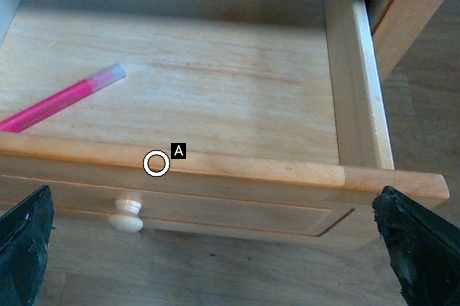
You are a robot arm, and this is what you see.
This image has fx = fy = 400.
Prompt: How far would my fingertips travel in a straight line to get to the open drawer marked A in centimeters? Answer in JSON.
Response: {"result_cm": 11.6}

